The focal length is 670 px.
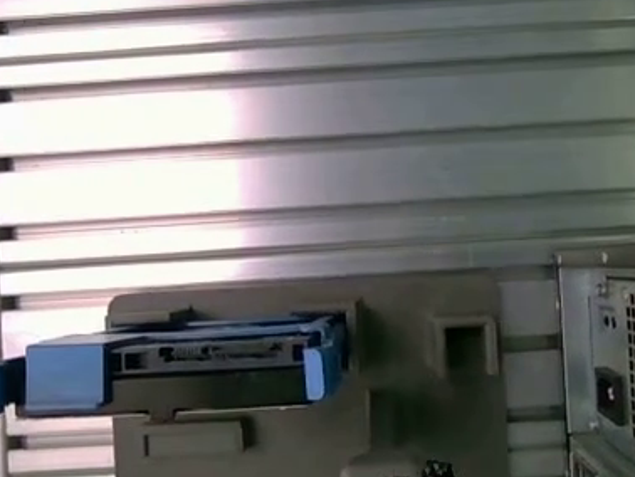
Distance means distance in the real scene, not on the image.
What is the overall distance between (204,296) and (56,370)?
0.503 feet

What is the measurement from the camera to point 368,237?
375mm

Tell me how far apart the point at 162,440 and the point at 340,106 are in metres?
0.209

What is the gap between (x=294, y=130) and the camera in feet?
1.249

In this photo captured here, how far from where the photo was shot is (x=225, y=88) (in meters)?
0.385

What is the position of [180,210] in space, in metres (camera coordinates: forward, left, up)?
(0.385, 0.077, 0.016)

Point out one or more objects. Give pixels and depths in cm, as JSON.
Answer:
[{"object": "blue carrier", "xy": [173, 372], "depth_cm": 22.5}]

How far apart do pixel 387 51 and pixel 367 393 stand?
0.632 feet

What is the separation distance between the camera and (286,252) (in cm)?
37.9

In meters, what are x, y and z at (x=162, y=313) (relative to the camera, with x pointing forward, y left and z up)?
(0.354, 0.080, -0.039)

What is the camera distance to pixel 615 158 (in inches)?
14.34

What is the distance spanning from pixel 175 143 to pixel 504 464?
10.14 inches

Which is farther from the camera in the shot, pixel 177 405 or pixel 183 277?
pixel 183 277

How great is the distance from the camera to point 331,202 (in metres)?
0.377

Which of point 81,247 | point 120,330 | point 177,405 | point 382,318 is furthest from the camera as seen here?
point 81,247

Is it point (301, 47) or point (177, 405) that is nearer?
point (177, 405)

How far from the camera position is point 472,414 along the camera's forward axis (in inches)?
14.16

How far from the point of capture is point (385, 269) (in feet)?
1.225
